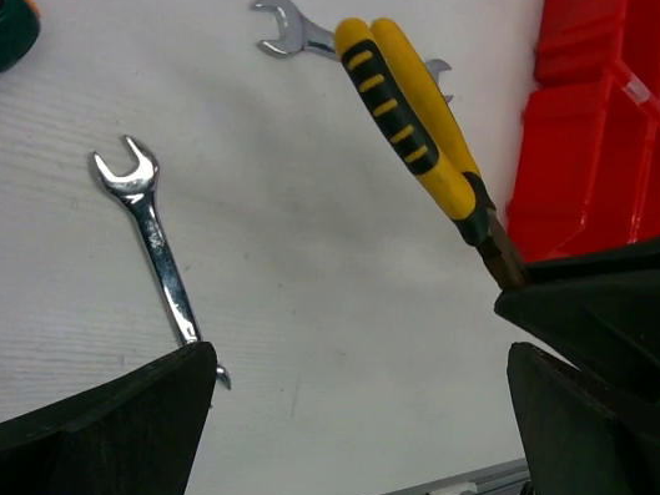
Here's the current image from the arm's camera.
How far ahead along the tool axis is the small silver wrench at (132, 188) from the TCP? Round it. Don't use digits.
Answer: eleven centimetres
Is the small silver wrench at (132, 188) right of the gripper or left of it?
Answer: left
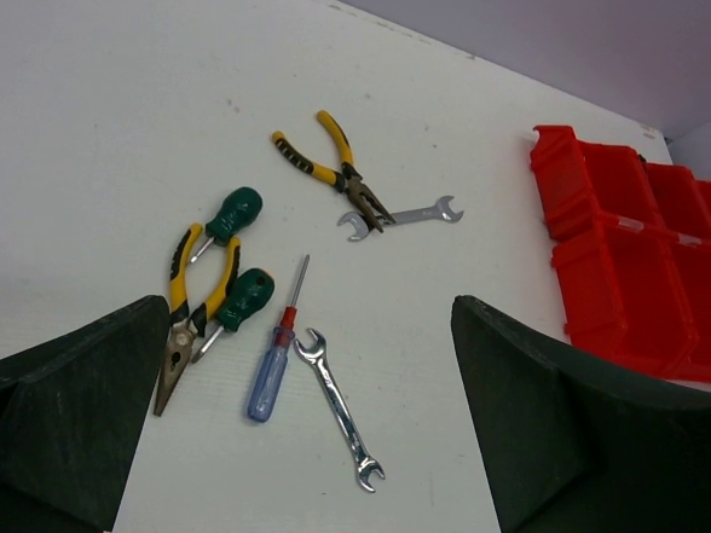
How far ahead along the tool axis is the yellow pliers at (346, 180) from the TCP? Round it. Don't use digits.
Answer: thirty centimetres
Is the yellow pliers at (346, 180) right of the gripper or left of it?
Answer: right
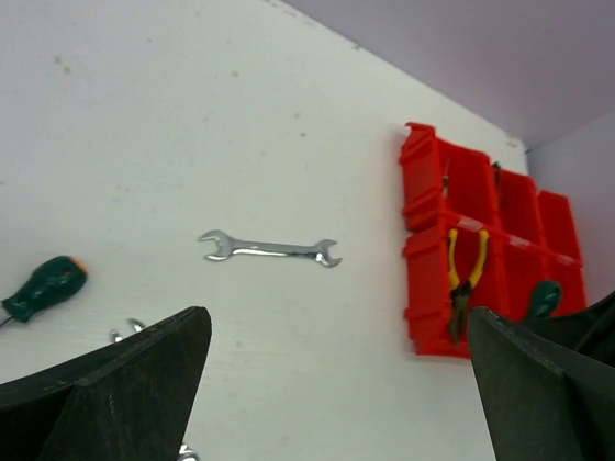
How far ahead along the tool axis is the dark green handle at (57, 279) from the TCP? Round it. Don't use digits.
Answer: twelve centimetres
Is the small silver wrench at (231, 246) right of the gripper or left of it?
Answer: left
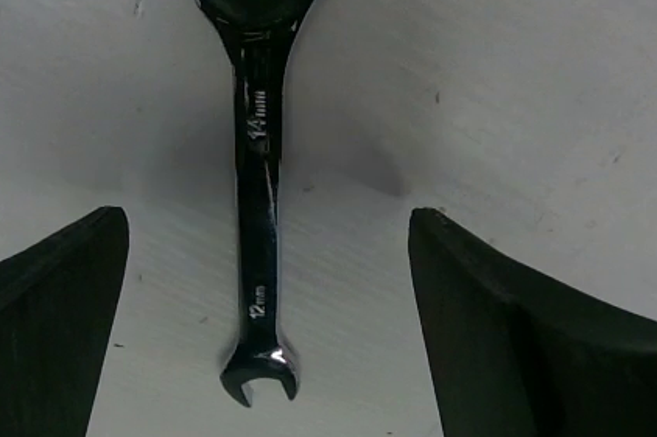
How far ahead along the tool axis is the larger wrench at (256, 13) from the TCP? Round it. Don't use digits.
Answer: three centimetres
